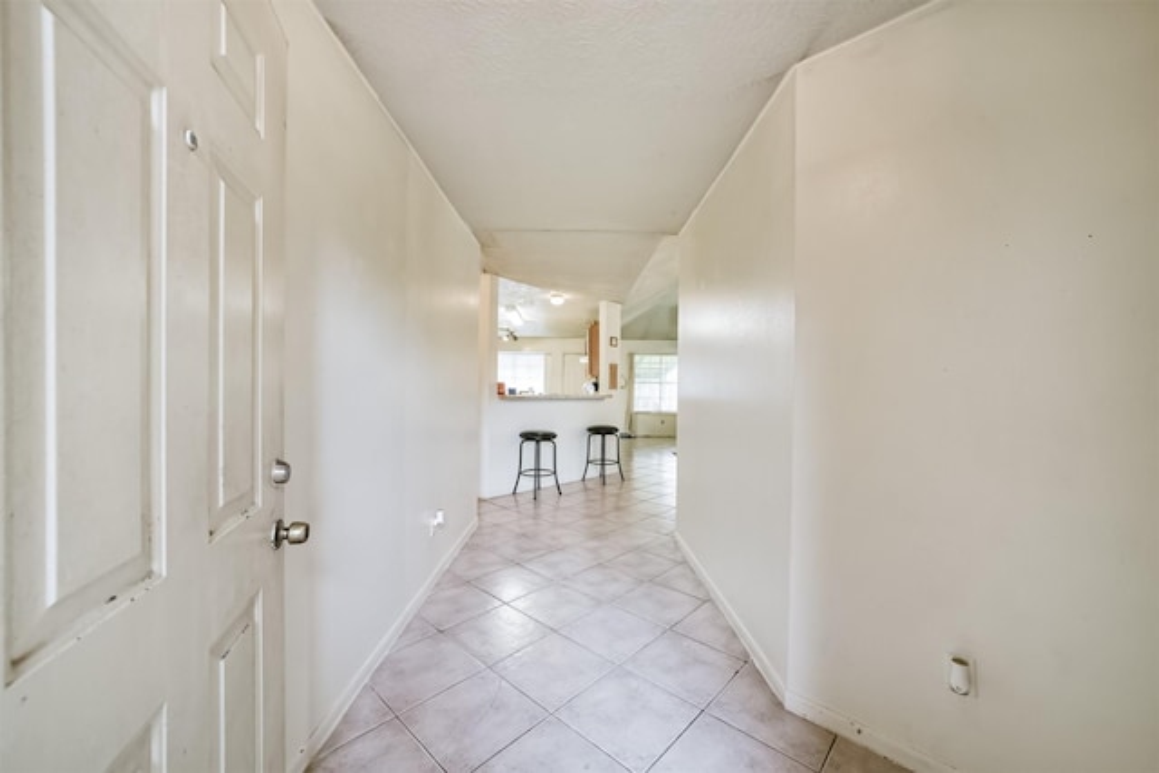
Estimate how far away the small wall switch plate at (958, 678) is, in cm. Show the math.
Edge pixels: (959, 656), (959, 695)
True span ≈ 11.6 cm
Span in pixels = 695 - 656 = 39 px
Focal length ≈ 450 px
Distance = focal length * true span / span in pixels = 450 * 11.6 / 39 = 133.8 cm
